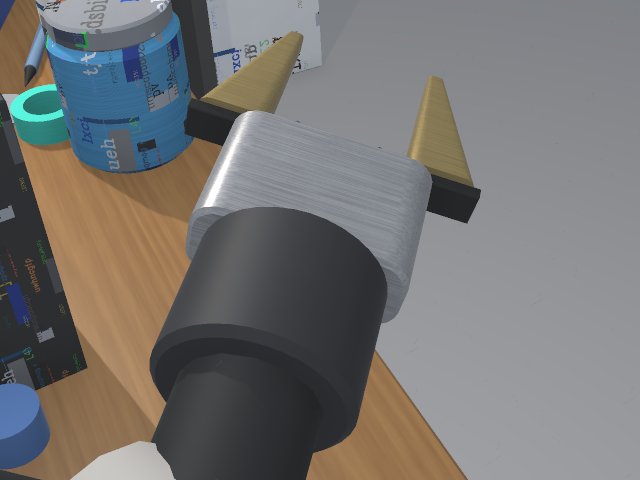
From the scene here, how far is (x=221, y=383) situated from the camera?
284mm

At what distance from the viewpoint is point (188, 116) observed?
1.260ft

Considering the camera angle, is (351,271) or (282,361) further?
(351,271)

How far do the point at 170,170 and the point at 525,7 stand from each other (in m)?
2.151

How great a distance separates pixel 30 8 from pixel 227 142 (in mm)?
524

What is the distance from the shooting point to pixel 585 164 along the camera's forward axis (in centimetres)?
201.0

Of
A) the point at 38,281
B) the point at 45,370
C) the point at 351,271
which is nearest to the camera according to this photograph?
the point at 351,271

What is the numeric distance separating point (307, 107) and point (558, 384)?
3.218 feet

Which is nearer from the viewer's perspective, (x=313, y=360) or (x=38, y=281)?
(x=313, y=360)

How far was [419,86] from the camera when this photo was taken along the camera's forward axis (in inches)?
90.04

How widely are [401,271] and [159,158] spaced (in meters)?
0.312

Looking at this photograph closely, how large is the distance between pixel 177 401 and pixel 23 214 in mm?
165

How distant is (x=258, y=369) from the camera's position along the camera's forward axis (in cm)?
28.8

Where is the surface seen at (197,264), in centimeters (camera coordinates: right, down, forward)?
(-4.1, 0.8, 31.7)

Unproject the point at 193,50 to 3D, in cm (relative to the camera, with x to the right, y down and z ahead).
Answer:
(-28.3, -42.3, 210.1)

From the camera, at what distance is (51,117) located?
2.096 feet

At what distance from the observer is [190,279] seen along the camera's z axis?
313mm

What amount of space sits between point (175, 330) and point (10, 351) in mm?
189

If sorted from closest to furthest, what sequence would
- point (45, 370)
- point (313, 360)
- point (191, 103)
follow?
point (313, 360) < point (191, 103) < point (45, 370)

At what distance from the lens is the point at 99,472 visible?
0.260m

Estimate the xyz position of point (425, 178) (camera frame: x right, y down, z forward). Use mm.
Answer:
(41, -24, 369)

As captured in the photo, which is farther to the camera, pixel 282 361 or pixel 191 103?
pixel 191 103

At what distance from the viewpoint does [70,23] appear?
55.7cm
